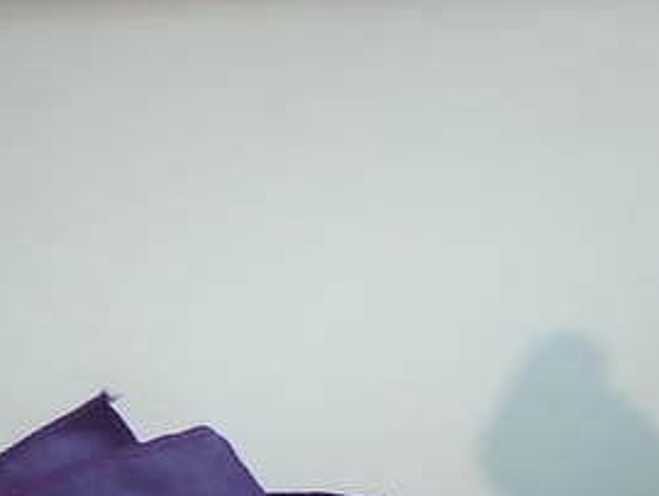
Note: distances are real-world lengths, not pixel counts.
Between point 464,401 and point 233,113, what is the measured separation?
0.561ft

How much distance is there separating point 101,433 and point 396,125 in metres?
0.232

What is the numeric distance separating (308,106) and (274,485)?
196 mm

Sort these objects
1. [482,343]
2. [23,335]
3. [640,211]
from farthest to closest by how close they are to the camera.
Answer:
[640,211] > [482,343] > [23,335]

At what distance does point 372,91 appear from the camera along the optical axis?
55.7 centimetres

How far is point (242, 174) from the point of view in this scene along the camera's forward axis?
503mm

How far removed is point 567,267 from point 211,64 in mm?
196

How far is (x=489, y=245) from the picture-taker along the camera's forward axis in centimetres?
52.9

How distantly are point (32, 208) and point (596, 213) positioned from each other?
27.8 centimetres

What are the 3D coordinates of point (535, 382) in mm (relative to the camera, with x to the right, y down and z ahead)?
(92, 60, 495)

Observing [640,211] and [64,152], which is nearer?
[64,152]

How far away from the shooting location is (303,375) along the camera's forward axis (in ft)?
1.499

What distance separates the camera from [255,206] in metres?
0.495

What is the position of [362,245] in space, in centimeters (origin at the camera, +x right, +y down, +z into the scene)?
(1.5, -0.1, 50.4)

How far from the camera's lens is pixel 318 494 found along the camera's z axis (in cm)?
41.9

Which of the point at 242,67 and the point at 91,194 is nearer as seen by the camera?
the point at 91,194

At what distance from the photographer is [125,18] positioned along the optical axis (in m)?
0.529

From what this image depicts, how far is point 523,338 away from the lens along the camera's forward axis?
0.506m

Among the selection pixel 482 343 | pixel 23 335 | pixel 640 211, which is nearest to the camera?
pixel 23 335

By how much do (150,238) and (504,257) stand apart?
16.9 cm

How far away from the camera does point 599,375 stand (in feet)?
1.669

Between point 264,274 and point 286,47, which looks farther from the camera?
point 286,47

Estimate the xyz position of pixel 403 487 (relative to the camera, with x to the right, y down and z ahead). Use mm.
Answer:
(30, 97, 445)
